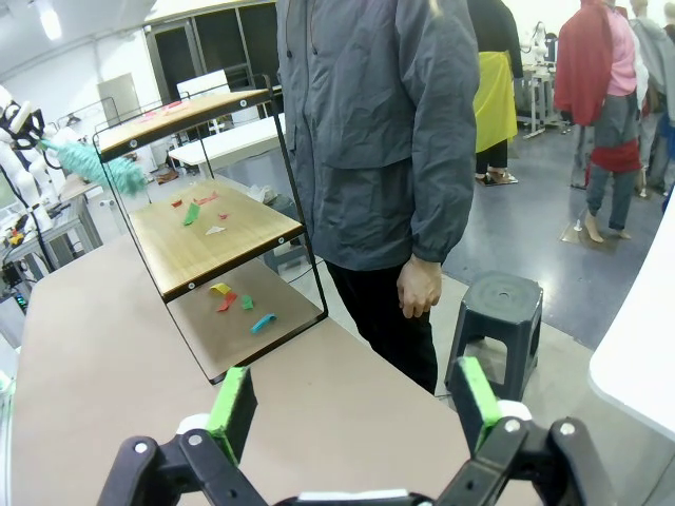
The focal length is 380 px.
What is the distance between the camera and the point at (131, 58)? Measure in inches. 189.5 in
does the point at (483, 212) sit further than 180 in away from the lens no
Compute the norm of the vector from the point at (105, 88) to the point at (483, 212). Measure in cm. 565.1 cm
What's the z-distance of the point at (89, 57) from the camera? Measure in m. 4.306 m
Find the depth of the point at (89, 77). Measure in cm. 444.4 cm
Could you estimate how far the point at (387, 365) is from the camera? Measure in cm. 48.4 cm
